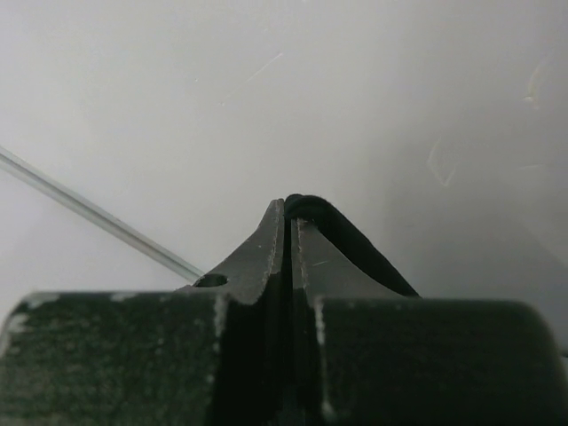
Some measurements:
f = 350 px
**Question:** Depth reading at the spot at x=445, y=412?
[1] 67 mm [2] 35 mm
**Answer:** 2

**Question:** distance from the spot at x=429, y=317 to the spot at x=170, y=313?
[1] 17 mm [2] 28 mm [3] 10 mm [4] 6 mm
**Answer:** 2

**Question:** Can you tell how far the spot at x=221, y=357 is from the camera?
[1] 75 mm [2] 37 mm [3] 152 mm
**Answer:** 2

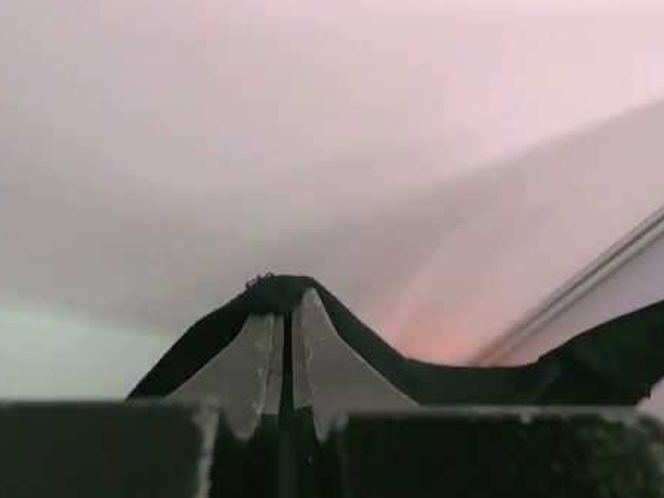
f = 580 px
**Question:** Depth reading at the spot at x=419, y=135?
[1] 310 mm [2] 680 mm
**Answer:** 2

**Question:** distance from the spot at x=593, y=186 to the spot at x=527, y=436?
[1] 210 mm [2] 437 mm [3] 1884 mm [4] 907 mm
**Answer:** 4

**Question:** Can you tell how far the spot at x=462, y=40 is from the camera?
[1] 596 mm [2] 1036 mm
**Answer:** 1

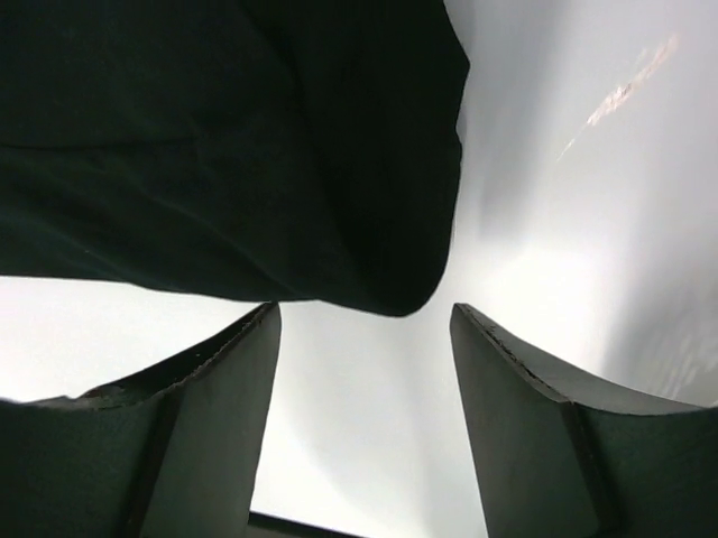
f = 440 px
**Question:** Depth reading at the spot at x=679, y=450?
[1] 89 mm [2] 178 mm [3] 22 mm [4] 45 mm
**Answer:** 4

**Question:** distance from the spot at x=668, y=22 to the spot at x=471, y=281?
[1] 122 mm [2] 64 mm [3] 34 mm [4] 231 mm
**Answer:** 1

**Question:** Can you tell how far the spot at x=278, y=230 is from the camera?
[1] 545 mm [2] 201 mm [3] 331 mm [4] 898 mm
**Answer:** 2

